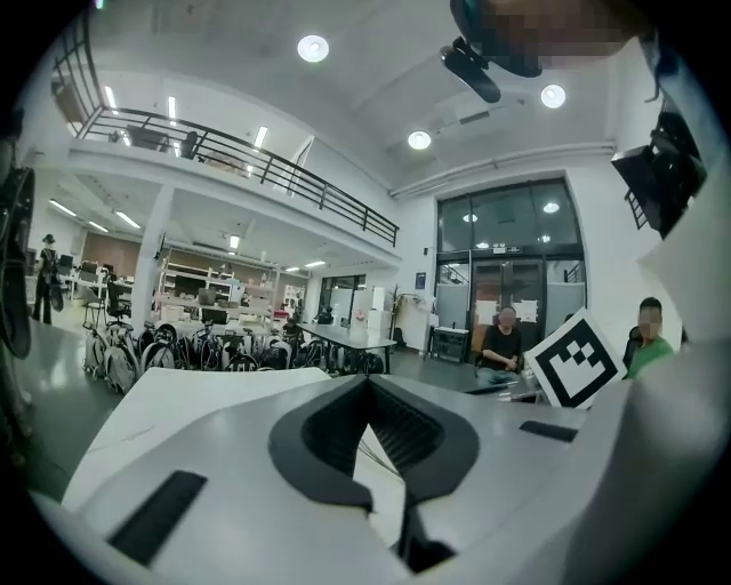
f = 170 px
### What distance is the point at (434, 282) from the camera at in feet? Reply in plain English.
The depth at the point at (434, 282) is 12.5 ft.

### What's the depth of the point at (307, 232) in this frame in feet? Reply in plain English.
The estimated depth of the point at (307, 232) from the camera is 9.7 ft.

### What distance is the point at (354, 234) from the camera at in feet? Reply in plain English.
The camera sees the point at (354, 234) at a depth of 11.3 ft.

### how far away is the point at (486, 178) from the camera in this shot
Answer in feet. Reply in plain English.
The distance from the camera to the point at (486, 178) is 9.8 ft.

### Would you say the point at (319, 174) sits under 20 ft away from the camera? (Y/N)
Y

